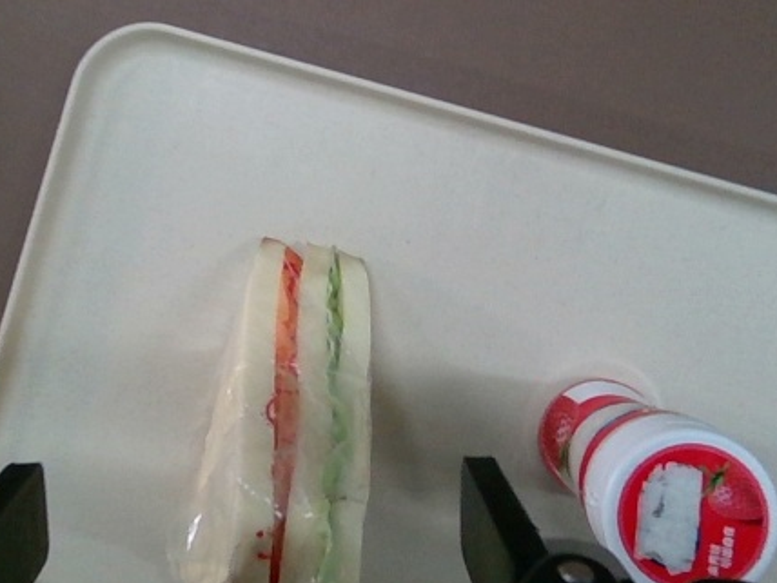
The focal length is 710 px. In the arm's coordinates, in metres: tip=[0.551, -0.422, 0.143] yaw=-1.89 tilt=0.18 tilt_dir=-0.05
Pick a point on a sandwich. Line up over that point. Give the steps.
Sandwich: pixel (269, 563)
Spot straight below the gripper: (273, 372)
Error right in the image: about 0.000 m
Error up in the image: about -0.053 m
Image right, in the arm's axes = (cos(yaw), sin(yaw)) = (cos(-1.89), sin(-1.89)) = (-0.314, -0.949)
Image up, in the arm's axes = (-sin(yaw), cos(yaw)) = (0.949, -0.314)
Move = error right * image right + error up * image up = 0.000 * (-0.314, -0.949) + (-0.053) * (0.949, -0.314) = (-0.050, 0.017) m
Target = tip + move = (0.551, -0.422) + (-0.050, 0.017) = (0.501, -0.405) m
Distance to move = sqrt((-0.050)^2 + 0.017^2) = 0.053 m
Lined up before the move (within 0.02 m)? 0.053 >= 0.02, so no
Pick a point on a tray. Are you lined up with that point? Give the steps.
Tray: pixel (540, 260)
Spot straight below the gripper: (273, 372)
Error right in the image: about 0.108 m
Error up in the image: about 0.031 m
Image right, in the arm's axes = (cos(yaw), sin(yaw)) = (cos(-1.89), sin(-1.89)) = (-0.314, -0.949)
Image up, in the arm's axes = (-sin(yaw), cos(yaw)) = (0.949, -0.314)
Move = error right * image right + error up * image up = 0.108 * (-0.314, -0.949) + 0.031 * (0.949, -0.314) = (-0.004, -0.112) m
Target = tip + move = (0.551, -0.422) + (-0.004, -0.112) = (0.547, -0.534) m
Distance to move = sqrt((-0.004)^2 + (-0.112)^2) = 0.112 m
Lined up (within 0.02 m)? 0.112 >= 0.02, so no
